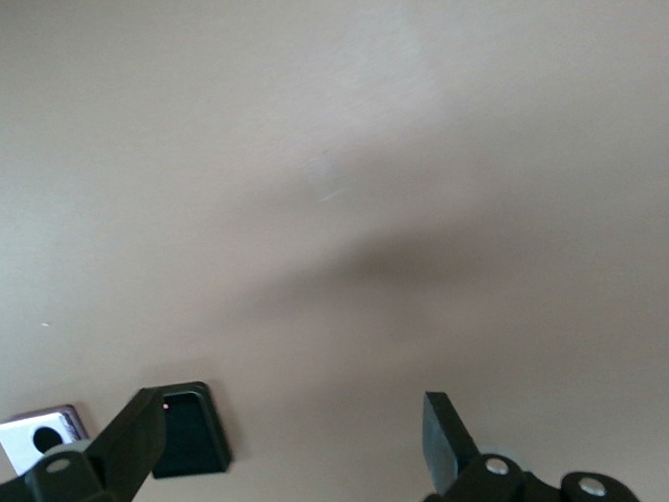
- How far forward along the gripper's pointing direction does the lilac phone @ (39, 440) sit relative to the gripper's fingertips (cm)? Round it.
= 22
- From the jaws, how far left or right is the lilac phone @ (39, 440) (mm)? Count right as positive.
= -248
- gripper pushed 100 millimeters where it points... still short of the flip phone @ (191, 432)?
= yep
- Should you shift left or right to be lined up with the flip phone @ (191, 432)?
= left
